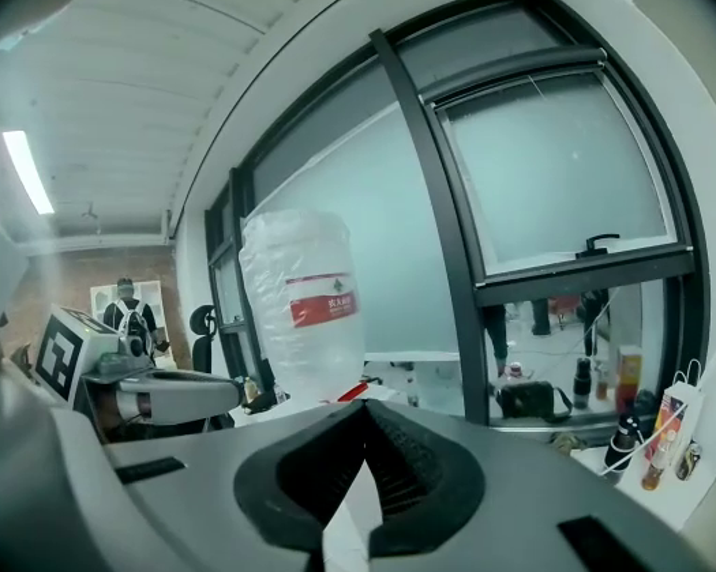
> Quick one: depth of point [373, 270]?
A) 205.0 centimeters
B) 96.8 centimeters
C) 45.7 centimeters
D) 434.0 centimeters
B
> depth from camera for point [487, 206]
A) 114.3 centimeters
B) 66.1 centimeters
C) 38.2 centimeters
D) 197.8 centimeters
B
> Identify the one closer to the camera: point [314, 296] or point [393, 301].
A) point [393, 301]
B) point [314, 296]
B
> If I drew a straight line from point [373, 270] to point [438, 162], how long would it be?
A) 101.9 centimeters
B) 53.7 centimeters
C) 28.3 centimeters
B
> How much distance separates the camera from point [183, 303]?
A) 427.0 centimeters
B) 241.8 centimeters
B
